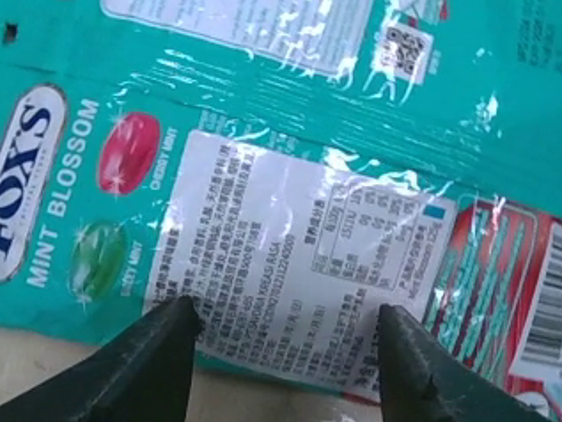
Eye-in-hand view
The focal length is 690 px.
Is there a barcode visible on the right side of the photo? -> Yes, part of a barcode is visible at the right edge.
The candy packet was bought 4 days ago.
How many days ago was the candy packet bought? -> 4 days ago
what is distance of pixel (249,353) to the camera
[cm] Round it. -> 15 cm
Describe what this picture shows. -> A shiny teal Fox's candy packet with a white label of printed text lies on a light brown surface, with two dark gripper fingers at the bottom edge.
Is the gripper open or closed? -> Open
Please report the distance between the lens and the bag located at (279,117). [cm] Round it. -> 15 cm
